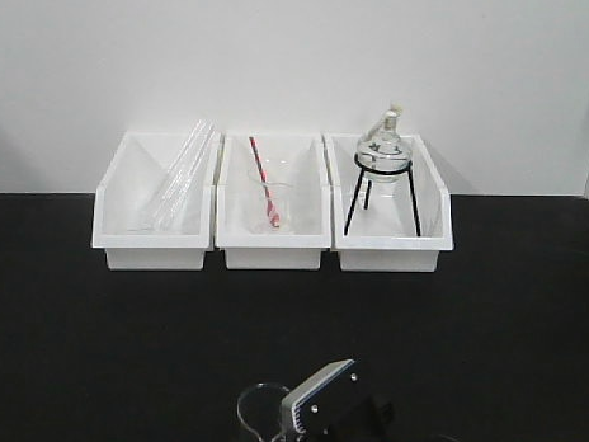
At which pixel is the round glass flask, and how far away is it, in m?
(383, 155), 0.915 m
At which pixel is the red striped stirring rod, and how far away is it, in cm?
(274, 217), 96.3 cm
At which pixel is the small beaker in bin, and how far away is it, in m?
(259, 220), 0.971 m
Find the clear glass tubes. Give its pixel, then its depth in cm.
(182, 179), 99.5 cm
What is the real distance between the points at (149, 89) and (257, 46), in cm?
18.3
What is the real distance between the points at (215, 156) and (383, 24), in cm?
32.4
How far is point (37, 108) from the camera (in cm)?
99.7
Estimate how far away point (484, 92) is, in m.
0.982
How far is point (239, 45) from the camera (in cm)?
95.4
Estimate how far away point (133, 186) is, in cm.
102.7
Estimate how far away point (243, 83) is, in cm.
98.0
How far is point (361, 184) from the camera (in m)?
1.019
